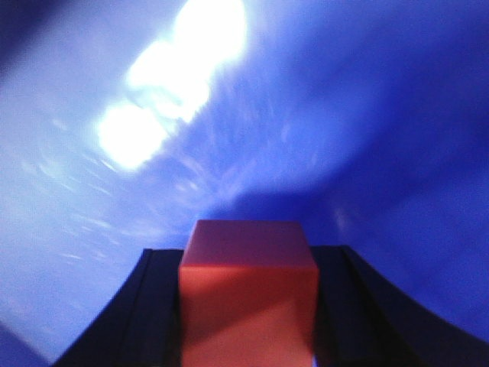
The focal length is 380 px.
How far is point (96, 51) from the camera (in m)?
0.135
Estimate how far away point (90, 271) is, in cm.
15.7
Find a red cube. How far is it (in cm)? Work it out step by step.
Position in the image: (248, 274)
Opposite edges: (179, 293), (316, 293)
Apparent size = 316 - 179 = 137 px
Actual size ≈ 3.3 cm
Depth = focal length * actual size / apparent size = 380 * 3.3 / 137 = 9.2 cm
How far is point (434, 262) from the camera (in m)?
0.148
